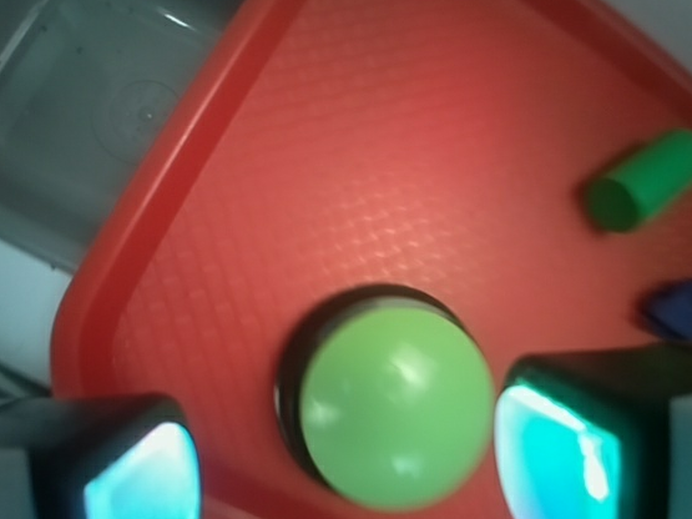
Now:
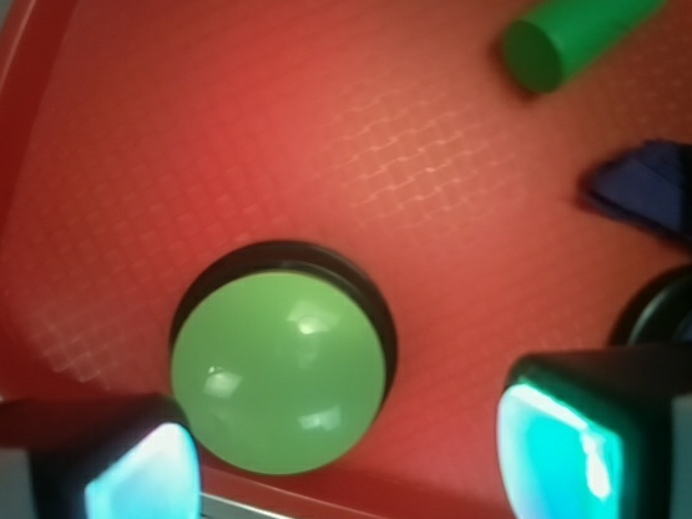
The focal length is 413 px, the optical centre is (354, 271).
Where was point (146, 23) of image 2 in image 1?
[307, 125]
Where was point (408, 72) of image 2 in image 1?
[511, 201]
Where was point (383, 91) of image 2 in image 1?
[491, 213]
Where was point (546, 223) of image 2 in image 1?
[607, 335]
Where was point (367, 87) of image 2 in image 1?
[479, 208]
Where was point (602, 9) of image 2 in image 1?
[664, 176]
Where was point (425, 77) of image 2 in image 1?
[523, 207]
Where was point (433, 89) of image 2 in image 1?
[528, 217]
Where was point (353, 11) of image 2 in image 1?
[473, 148]
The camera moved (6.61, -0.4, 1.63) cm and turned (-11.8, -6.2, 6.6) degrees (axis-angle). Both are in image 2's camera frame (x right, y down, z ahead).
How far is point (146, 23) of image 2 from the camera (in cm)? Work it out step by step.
Match in image 1: (307, 125)
Lens distortion: too large to triangulate
Depth by eye ~ 14.5 cm
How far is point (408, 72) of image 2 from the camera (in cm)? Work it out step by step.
Match in image 1: (511, 201)
Lens distortion: small
With the camera's turn undone = (511, 201) rotated by (11.8, 6.2, -6.6) degrees = (562, 80)
Parallax in x = 562 - 408 = 154 px
Pixels from centre = 562 - 354 = 208 px
Depth = (focal length * move right - pixels from centre * move ahead) / parallax = (413 * 6.61 - 208 * 1.63) / 154 = (2729.93 - 339.04) / 154 = 2390.89 / 154 = 15.5 cm
